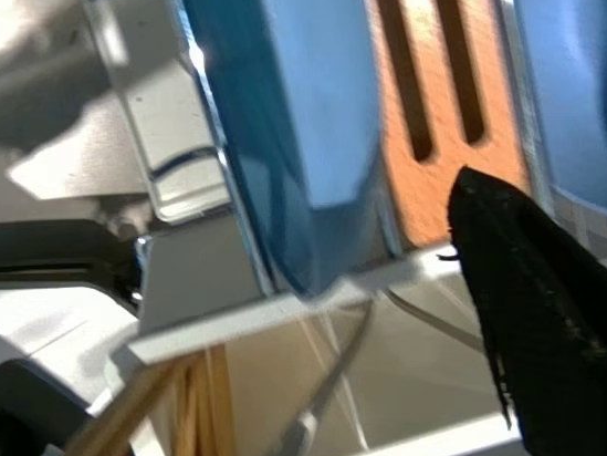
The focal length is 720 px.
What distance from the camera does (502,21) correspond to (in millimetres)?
230

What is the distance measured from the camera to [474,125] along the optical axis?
0.24 m

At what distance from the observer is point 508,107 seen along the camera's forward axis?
240mm

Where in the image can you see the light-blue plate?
(264, 49)

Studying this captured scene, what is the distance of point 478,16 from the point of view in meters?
0.23
